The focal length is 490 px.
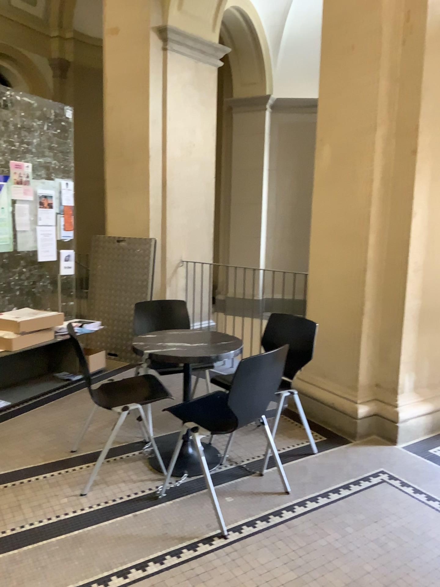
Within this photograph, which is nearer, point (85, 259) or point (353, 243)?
point (353, 243)

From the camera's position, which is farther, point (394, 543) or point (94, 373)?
point (94, 373)

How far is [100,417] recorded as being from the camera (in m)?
3.51

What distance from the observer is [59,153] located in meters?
4.34

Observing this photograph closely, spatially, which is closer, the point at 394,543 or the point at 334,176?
the point at 394,543

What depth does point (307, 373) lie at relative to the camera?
3631 millimetres

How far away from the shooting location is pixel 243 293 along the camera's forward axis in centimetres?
463

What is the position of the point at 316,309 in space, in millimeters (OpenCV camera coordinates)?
(696, 130, 3582)

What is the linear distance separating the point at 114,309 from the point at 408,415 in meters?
2.88

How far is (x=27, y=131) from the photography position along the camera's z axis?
13.0 ft

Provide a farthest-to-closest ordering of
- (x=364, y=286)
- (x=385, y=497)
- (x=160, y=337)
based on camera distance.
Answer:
(x=364, y=286)
(x=160, y=337)
(x=385, y=497)

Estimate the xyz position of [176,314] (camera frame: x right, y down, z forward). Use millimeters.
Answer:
(-332, 167, 3664)

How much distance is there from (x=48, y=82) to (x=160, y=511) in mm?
3668

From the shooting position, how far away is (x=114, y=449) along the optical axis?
2.96m

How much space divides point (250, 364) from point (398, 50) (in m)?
2.20

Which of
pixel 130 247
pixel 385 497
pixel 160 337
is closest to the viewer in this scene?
pixel 385 497

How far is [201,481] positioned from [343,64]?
2769 mm

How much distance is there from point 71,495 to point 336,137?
8.96 ft

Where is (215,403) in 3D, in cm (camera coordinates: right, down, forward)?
(-3, 58, 253)

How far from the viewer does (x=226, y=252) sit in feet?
16.2

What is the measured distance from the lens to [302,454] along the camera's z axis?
10.00 feet

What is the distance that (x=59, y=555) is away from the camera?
6.80ft

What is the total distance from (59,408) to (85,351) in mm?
873
